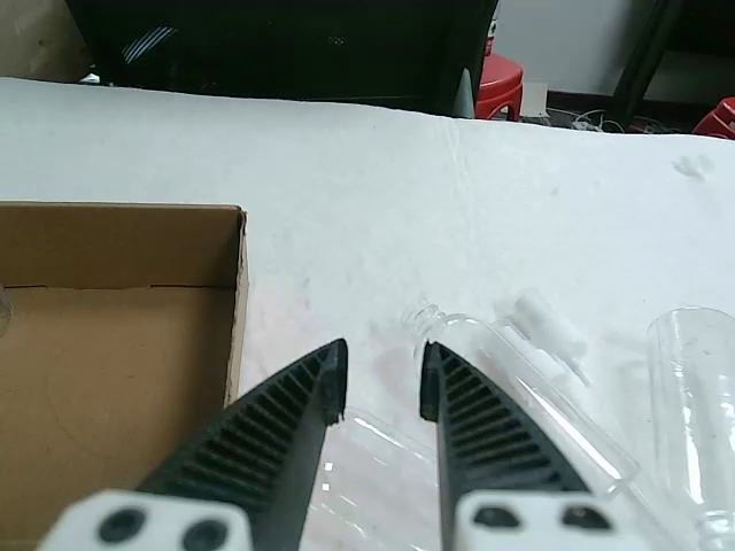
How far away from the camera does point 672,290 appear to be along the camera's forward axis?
1.010ft

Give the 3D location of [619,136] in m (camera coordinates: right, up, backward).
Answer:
(0.199, 0.116, -0.432)

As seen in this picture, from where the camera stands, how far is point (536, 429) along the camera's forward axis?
0.104m

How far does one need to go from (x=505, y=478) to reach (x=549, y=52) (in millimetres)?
2403

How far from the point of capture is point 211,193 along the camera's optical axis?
1.099 feet

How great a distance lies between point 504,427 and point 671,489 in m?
0.167

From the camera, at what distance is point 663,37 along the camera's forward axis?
76.16 inches

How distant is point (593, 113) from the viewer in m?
2.354

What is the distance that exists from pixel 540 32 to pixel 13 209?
89.82 inches

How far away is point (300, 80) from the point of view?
2.131 feet

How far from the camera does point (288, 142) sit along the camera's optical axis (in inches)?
15.16

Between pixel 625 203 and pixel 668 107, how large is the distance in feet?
7.168

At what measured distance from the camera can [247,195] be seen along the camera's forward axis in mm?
337

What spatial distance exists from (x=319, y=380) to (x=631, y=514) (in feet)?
0.553

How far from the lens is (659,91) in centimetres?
214.1

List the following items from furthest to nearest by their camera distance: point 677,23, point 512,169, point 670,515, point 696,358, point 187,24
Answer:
point 677,23 > point 187,24 > point 512,169 > point 696,358 > point 670,515

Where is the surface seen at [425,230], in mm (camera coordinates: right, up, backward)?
(29, 29, -327)

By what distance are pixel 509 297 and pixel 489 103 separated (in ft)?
4.432

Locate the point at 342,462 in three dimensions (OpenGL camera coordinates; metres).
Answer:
(-0.015, -0.078, -0.218)

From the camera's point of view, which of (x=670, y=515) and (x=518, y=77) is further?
(x=518, y=77)

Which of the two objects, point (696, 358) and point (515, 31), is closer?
point (696, 358)

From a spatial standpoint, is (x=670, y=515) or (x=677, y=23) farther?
(x=677, y=23)

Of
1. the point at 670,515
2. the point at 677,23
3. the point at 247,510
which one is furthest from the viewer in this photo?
the point at 677,23
